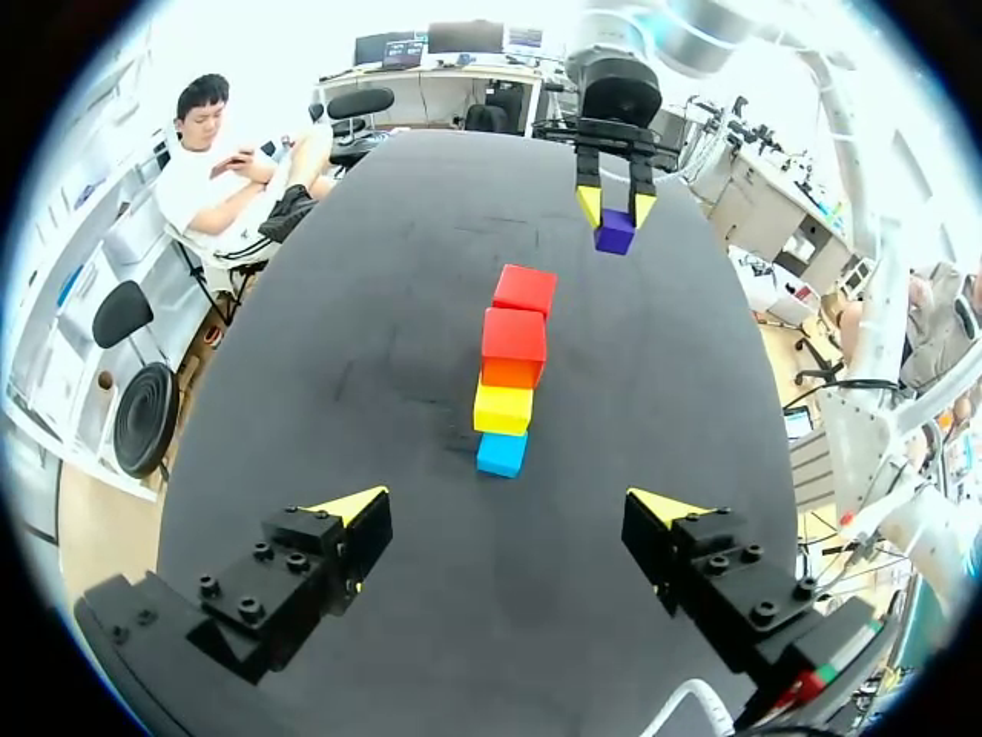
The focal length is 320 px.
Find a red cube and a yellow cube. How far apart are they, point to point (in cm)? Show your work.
Red cube: at (527, 287), depth: about 17.5 cm
Yellow cube: at (502, 407), depth: about 17.1 cm
Gap in the image plane: about 6.7 cm
Depth gap = 17.5 - 17.1 = 0.4 cm
Total distance = sqrt(gap in the image plane^2 + depth gap^2) = sqrt(6.7^2 + 0.4^2) = 6.7 cm
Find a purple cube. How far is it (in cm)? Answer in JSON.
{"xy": [616, 234], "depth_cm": 25.7}
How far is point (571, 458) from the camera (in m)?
0.254
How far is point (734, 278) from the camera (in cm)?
41.4
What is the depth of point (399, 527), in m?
0.213
